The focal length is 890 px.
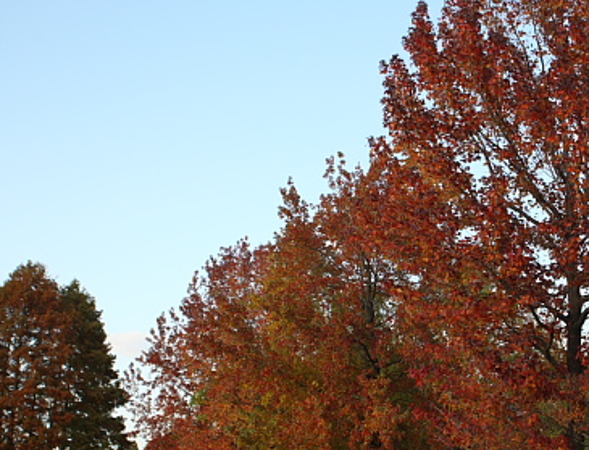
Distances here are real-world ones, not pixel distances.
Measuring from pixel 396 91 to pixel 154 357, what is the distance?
33.7 metres

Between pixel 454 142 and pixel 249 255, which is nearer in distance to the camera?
pixel 454 142

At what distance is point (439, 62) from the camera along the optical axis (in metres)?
18.2

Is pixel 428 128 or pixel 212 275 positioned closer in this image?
pixel 428 128

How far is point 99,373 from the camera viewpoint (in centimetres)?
5602

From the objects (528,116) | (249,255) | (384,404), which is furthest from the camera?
(249,255)

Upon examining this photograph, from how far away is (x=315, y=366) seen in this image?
3194cm

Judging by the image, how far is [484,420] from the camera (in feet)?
62.2

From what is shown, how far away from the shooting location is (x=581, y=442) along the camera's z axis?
18091 mm

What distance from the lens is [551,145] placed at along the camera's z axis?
17.3m

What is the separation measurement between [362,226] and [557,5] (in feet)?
20.8

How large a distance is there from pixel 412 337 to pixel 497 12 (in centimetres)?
982

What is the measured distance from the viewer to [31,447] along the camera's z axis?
47.5 metres

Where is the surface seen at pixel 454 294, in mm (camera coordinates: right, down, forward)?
(3013, 1308, 16691)

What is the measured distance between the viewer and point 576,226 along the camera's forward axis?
629 inches

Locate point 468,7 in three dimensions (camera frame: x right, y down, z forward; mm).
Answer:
(3764, -4702, 19168)

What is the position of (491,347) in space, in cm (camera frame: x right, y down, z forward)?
(377, 235, 1689)

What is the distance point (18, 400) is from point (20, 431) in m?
2.24

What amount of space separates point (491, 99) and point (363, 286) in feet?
52.2

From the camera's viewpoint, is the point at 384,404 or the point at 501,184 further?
the point at 384,404

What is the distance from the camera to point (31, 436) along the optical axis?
48.3 m

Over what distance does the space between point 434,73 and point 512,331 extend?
5383 millimetres

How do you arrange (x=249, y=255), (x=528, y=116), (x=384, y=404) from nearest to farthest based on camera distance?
(x=528, y=116), (x=384, y=404), (x=249, y=255)
